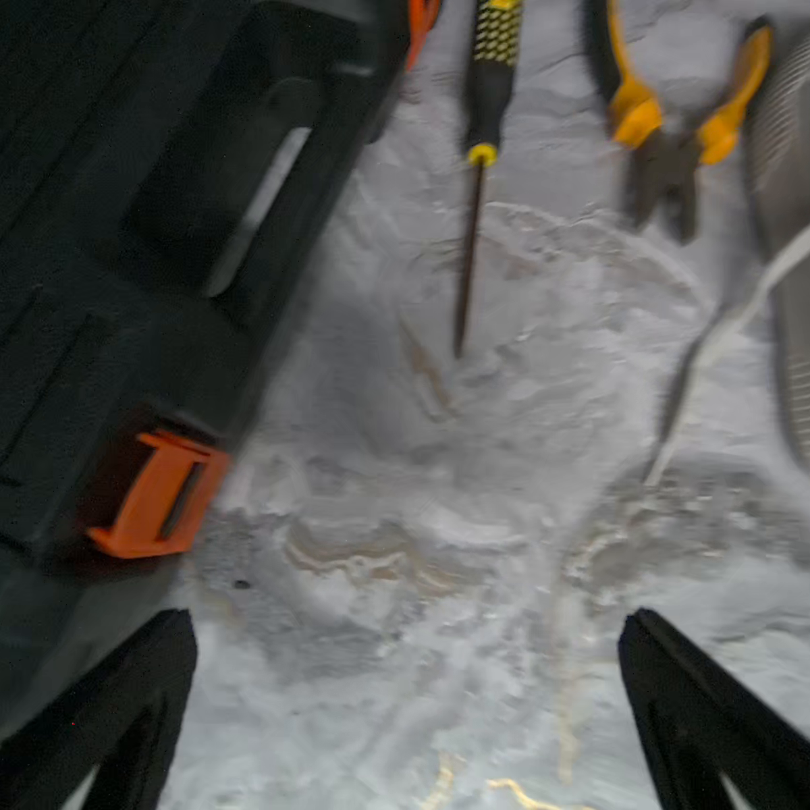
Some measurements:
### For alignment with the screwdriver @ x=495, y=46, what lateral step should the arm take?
Best guess: 0.043 m to the right.

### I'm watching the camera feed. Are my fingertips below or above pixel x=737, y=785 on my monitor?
In the photo, the fingertips are above pixel x=737, y=785.

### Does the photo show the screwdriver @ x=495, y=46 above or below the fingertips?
In the photo, the screwdriver @ x=495, y=46 is above the fingertips.

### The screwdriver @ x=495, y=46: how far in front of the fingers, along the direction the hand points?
Looks like 0.211 m.

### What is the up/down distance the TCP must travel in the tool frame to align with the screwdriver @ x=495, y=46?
A correction of 0.127 m up.

